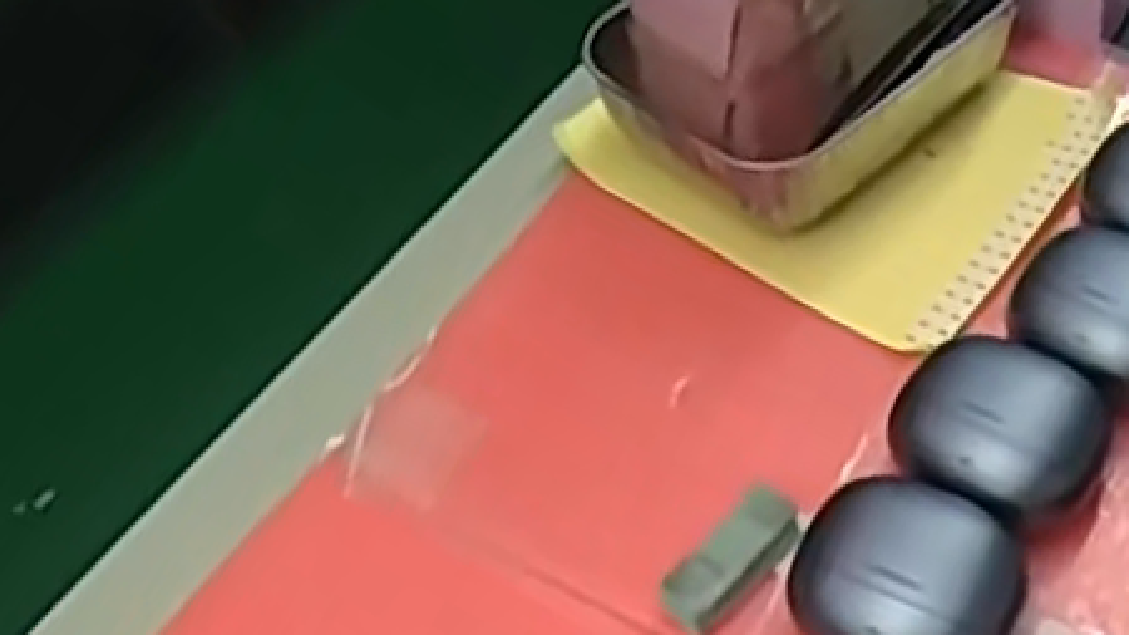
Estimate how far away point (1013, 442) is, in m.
0.42
